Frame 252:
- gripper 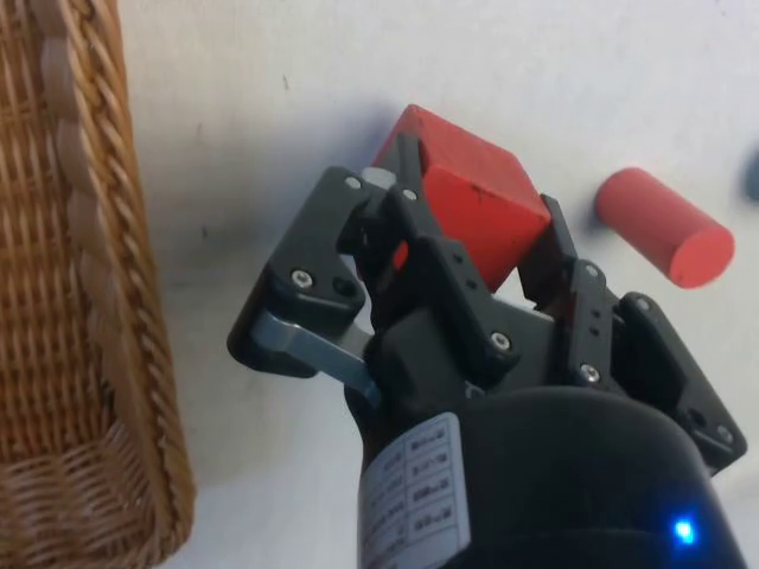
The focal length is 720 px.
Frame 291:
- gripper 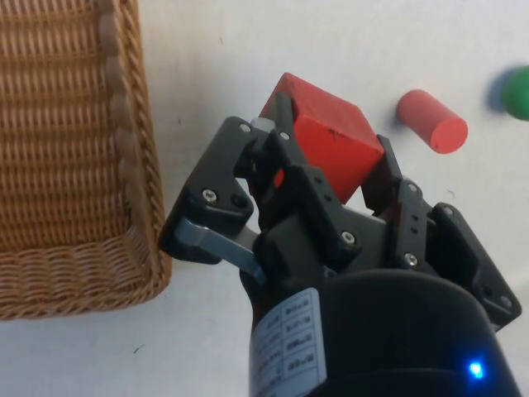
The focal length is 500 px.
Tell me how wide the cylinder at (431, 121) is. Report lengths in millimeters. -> Close to 27 mm.
